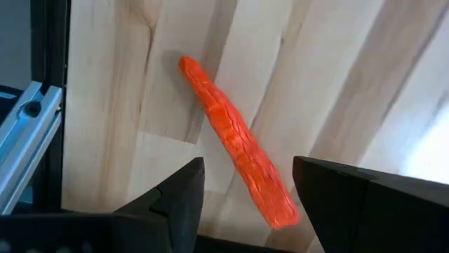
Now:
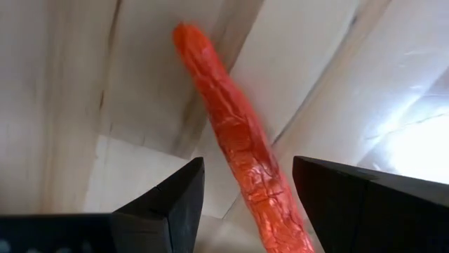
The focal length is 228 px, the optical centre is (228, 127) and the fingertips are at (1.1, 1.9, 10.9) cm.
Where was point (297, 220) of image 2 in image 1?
[275, 180]
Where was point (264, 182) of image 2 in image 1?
[245, 149]
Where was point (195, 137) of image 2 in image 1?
[198, 127]
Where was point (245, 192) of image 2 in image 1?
[234, 159]
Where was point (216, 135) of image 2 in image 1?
[210, 122]
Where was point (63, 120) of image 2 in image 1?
[117, 123]
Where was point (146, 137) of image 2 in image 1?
[167, 130]
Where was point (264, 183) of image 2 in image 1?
[245, 150]
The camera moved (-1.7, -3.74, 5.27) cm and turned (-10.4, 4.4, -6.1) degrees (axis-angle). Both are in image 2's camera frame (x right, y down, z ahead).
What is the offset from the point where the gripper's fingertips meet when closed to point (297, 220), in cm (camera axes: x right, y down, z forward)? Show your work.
Same point in image 1: (275, 180)
Lens distortion: small
Corrected for the turn = (275, 180) rotated by (10.4, -4.4, 6.1) degrees = (253, 141)
Disparity in y = 141 − 220 = -79 px
Pixels from centre = 141 − 127 = 14 px
Depth = (focal length × move down − pixels from centre × move ahead) ÷ disparity = (228 × (-3.74) − 14 × 5.27) ÷ (-79) = (-852.72 − 73.78) ÷ (-79) = -926.5 ÷ (-79) = 11.7 cm
Right of the camera = (x − centre x) × depth ÷ focal length = (297 − 228) × 11.7 ÷ 228 = 3.5 cm
Down from the camera = (y − centre y) × depth ÷ focal length = (220 − 127) × 11.7 ÷ 228 = 4.8 cm
From the fingertips = (right, down, depth) − fingertips = (3.5, 4.8, 11.7) − (1.1, 1.9, 10.9) = (2.4, 2.9, 0.8) cm
Between the fingers? no
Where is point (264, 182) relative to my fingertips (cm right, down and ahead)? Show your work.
Same point in image 1: (245, 149)
Lens distortion: small
Corrected for the turn = (245, 149) rotated by (10.4, -4.4, 6.1) degrees = (227, 108)
Disparity in y = 108 − 182 = -74 px
Pixels from centre = 108 − 127 = -19 px
Depth = (focal length × move down − pixels from centre × move ahead) ÷ disparity = (228 × (-3.74) − (-19) × 5.27) ÷ (-74) = (-852.72 − (-100.13)) ÷ (-74) = -752.59 ÷ (-74) = 10.2 cm
Right of the camera = (x − centre x) × depth ÷ focal length = (264 − 228) × 10.2 ÷ 228 = 1.6 cm
Down from the camera = (y − centre y) × depth ÷ focal length = (182 − 127) × 10.2 ÷ 228 = 2.5 cm
From the fingertips = (right, down, depth) − fingertips = (1.6, 2.5, 10.2) − (1.1, 1.9, 10.9) = (0.5, 0.6, -0.7) cm
Between the fingers? yes
